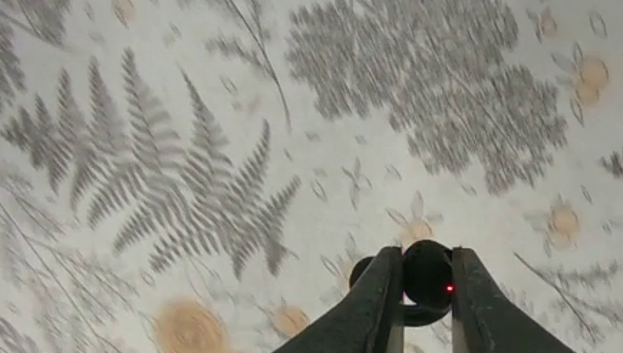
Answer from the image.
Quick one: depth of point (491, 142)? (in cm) 24.2
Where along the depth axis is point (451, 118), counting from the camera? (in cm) 24.7
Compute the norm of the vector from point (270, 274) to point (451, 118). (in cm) 11.4
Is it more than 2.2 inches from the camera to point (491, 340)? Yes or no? Yes.
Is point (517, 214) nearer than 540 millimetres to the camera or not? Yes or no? Yes.
